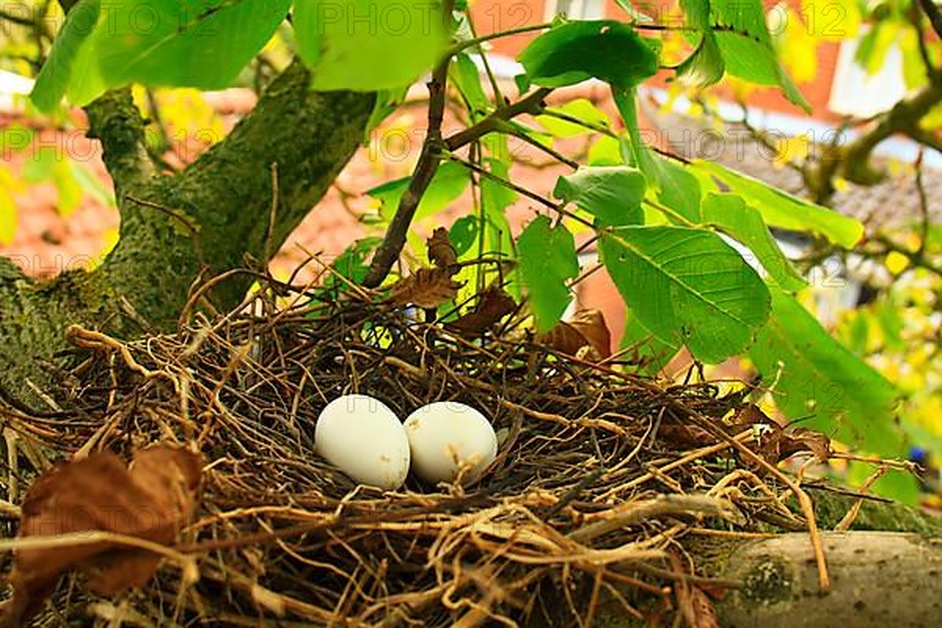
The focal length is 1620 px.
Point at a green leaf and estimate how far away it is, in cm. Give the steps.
Pixel: (686, 288)
Endpoints: (600, 234), (755, 330)
Span in pixels = sqrt((755 - 600)**2 + (330 - 234)**2) = 182 px
True span ~ 7.1 cm
Distance = focal length * true span / span in pixels = 1620 * 7.1 / 182 = 63.2 cm
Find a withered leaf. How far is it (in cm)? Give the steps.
Pixel: (781, 437)
Endpoints: (735, 419), (829, 456)
Span in pixels = sqrt((829 - 735)**2 + (456 - 419)**2) = 101 px
True span ~ 3.9 cm
Distance = focal length * true span / span in pixels = 1620 * 3.9 / 101 = 62.6 cm
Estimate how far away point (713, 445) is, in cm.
62.2
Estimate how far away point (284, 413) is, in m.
0.639
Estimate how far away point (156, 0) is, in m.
0.535
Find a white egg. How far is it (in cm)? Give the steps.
Pixel: (363, 440)
Endpoints: (325, 407), (404, 478)
Span in pixels = sqrt((404 - 325)**2 + (478 - 407)**2) = 106 px
True span ~ 4.0 cm
Distance = focal length * true span / span in pixels = 1620 * 4.0 / 106 = 61.1 cm
